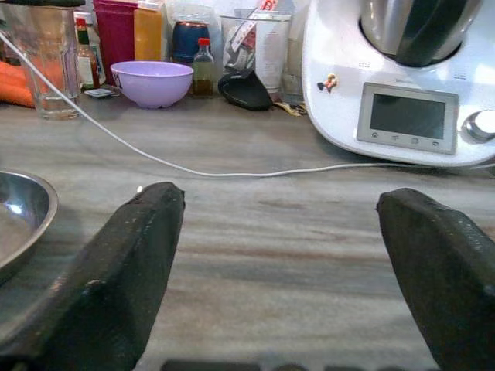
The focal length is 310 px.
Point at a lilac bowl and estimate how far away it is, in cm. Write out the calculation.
Pixel: (153, 84)
Opposite edges: (117, 85), (189, 85)
Apparent size = 189 - 117 = 72 px
True size ≈ 11.8 cm
Depth = focal length * true size / apparent size = 310 * 11.8 / 72 = 50.8 cm
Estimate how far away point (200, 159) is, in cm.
38.1
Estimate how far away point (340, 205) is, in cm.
31.7
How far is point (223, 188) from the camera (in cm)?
32.6
